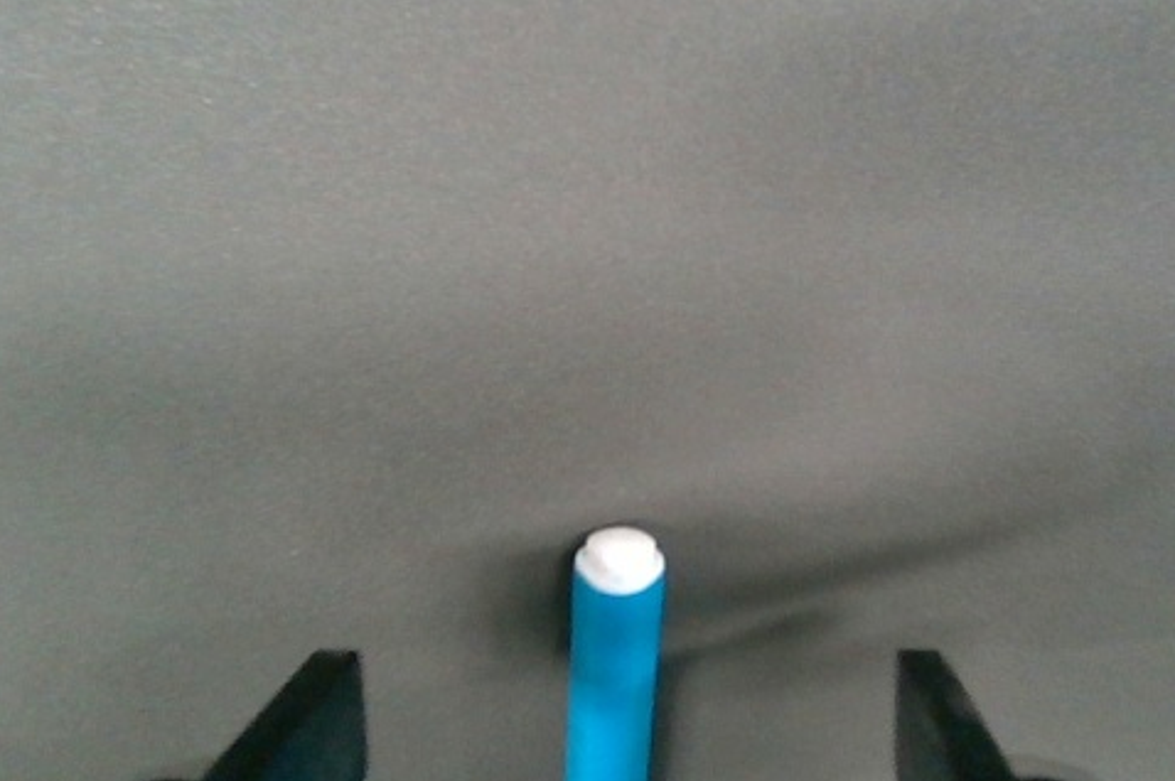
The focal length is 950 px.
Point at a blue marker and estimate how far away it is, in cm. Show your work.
Location: (620, 568)
Opposite edges: (569, 731), (650, 735)
Size in the image = √((650 - 569)² + (735 - 731)²) = 81 px
Actual size ≈ 1.5 cm
Depth = focal length × actual size / size in the image = 950 × 1.5 / 81 = 17.6 cm
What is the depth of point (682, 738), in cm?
18.5
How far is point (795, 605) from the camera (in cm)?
17.6
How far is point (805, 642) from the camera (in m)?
0.178
